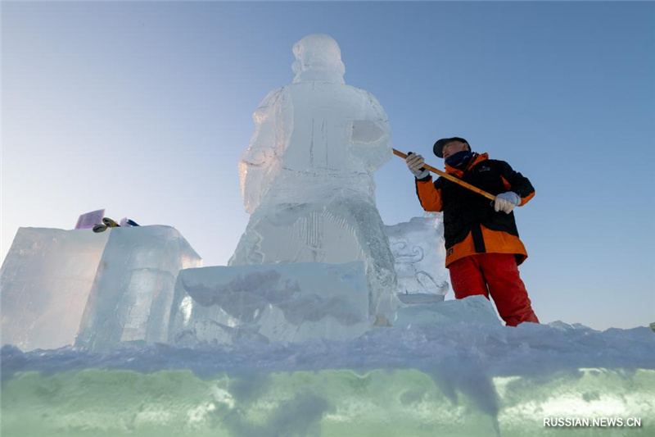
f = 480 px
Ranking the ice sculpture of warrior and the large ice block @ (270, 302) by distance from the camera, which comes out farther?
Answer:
the ice sculpture of warrior
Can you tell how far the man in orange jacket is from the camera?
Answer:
3.73m
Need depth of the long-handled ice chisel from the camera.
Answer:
3.68m
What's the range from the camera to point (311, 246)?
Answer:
3.28m
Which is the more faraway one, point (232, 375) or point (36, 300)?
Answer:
point (36, 300)
